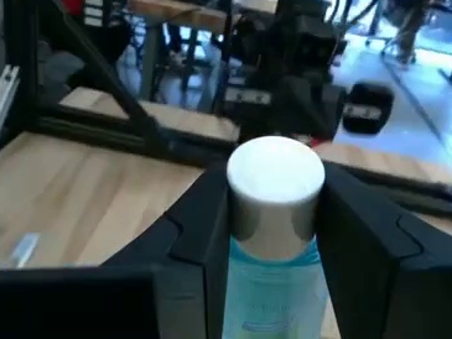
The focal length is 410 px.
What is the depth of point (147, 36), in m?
1.629
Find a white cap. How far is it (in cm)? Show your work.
Position in the image: (275, 167)
Edge pixels: (276, 136), (276, 260)
Apparent size = 260 - 136 = 124 px
Actual size ≈ 2.9 cm
Depth = focal length × actual size / apparent size = 410 × 2.9 / 124 = 9.6 cm
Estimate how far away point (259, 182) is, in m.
0.090
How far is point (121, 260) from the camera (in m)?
0.060
